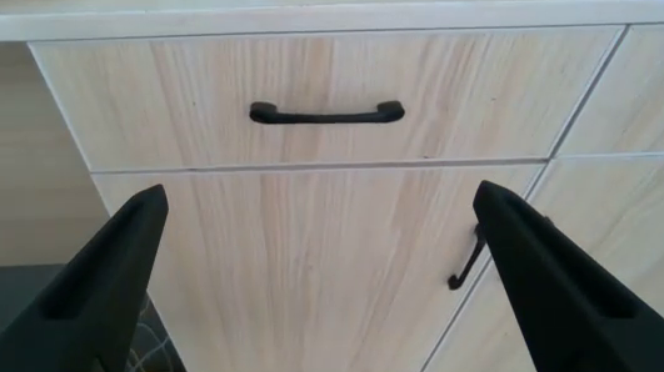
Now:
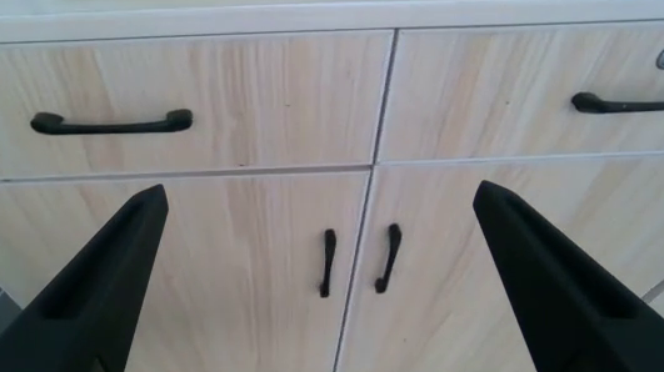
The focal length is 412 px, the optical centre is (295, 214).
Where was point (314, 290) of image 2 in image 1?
[444, 281]
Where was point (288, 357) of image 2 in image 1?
[385, 351]
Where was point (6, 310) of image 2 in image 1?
hidden
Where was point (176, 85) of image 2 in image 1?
[398, 77]
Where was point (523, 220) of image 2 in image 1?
on the gripper
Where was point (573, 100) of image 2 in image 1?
out of view
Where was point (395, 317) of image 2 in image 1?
[505, 312]
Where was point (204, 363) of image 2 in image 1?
[303, 356]
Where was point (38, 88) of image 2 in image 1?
[267, 79]
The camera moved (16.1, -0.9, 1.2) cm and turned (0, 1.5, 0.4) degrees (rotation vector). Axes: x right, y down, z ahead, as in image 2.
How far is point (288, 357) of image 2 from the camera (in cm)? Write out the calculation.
In image 1: (385, 351)
Lens distortion: small
Corrected for the turn = (385, 351) rotated by (0, -1.5, -0.4) degrees = (375, 350)
Disparity in x = 375 - 288 = 87 px
Pixels from centre = 375 - 295 = 80 px
Depth = (focal length * move right - pixels from centre * move ahead) / disparity = (412 * 16.1 - 80 * 1.2) / 87 = (6633.2 - 96) / 87 = 6537.2 / 87 = 75.1 cm
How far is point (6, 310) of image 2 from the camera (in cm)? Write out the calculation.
In image 1: hidden, so can't triangulate
Depth by eye ~ 115.7 cm
